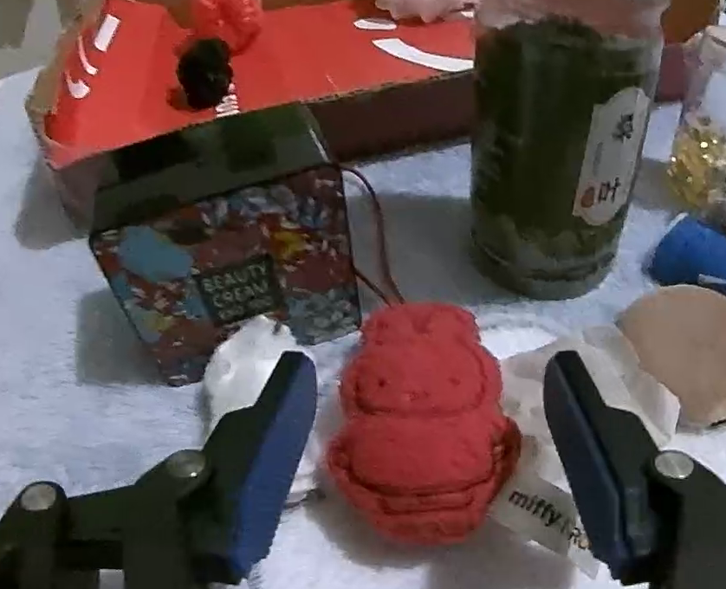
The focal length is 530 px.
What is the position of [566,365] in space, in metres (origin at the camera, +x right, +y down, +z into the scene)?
(0.041, 0.015, 0.102)

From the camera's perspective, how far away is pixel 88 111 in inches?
9.38

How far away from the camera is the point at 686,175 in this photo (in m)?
0.20

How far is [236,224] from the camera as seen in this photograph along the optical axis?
0.424 feet

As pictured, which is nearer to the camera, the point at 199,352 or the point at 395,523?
the point at 395,523

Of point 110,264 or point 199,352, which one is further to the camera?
point 199,352

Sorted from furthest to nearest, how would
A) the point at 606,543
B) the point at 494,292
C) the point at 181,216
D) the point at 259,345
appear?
1. the point at 494,292
2. the point at 259,345
3. the point at 181,216
4. the point at 606,543

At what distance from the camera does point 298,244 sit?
0.461 feet

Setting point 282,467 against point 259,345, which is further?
point 259,345

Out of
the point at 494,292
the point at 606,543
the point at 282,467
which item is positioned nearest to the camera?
the point at 606,543

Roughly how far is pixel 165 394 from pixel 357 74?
0.704ft

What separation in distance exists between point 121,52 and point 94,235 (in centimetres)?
24.1

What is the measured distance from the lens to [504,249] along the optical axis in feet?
0.55

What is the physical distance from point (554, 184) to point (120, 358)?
0.15 metres

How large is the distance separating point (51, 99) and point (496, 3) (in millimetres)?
180

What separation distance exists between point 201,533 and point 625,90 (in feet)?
0.45

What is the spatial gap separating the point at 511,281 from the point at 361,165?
0.09m

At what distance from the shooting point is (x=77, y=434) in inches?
5.87

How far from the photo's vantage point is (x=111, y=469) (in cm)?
14.1

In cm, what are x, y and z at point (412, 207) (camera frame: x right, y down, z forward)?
(2.0, -3.5, 21.0)

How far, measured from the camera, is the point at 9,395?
15.9cm

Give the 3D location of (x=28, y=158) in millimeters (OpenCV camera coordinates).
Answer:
(-204, -73, 267)

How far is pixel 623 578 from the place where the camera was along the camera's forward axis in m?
0.07
